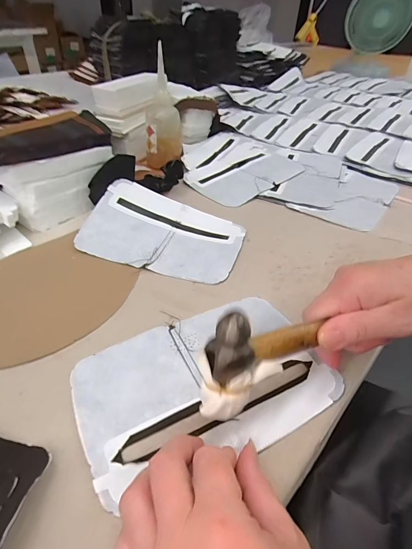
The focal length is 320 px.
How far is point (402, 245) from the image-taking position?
0.407 metres

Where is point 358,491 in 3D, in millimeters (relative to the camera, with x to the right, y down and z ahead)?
(162, 229, 344)

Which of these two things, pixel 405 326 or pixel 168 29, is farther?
pixel 168 29

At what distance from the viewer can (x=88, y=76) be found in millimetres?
1032

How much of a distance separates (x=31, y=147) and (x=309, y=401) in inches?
15.80

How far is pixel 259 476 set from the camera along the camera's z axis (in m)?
0.195

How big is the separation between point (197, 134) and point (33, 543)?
25.83 inches

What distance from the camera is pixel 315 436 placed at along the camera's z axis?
0.754 ft

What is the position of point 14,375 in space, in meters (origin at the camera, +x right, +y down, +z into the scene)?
(-0.157, 0.083, 0.267)

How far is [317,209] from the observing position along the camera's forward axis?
1.572 feet

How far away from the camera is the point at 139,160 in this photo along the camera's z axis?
1.959 feet

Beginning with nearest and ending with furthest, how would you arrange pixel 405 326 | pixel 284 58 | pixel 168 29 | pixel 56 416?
pixel 405 326 < pixel 56 416 < pixel 168 29 < pixel 284 58

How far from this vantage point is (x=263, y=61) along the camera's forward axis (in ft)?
3.292

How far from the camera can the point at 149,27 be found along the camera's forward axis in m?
0.745

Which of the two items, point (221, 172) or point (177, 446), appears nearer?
point (177, 446)

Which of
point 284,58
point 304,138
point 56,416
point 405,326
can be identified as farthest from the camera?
point 284,58

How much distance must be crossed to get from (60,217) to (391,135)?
710 mm

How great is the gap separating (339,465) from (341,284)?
0.242 m

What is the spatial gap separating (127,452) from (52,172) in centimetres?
34.0

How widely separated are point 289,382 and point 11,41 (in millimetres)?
1381

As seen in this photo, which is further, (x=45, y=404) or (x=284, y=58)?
(x=284, y=58)

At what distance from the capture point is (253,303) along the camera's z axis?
1.092 ft

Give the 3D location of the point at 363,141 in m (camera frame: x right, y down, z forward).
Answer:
(0.334, -0.280, 0.687)
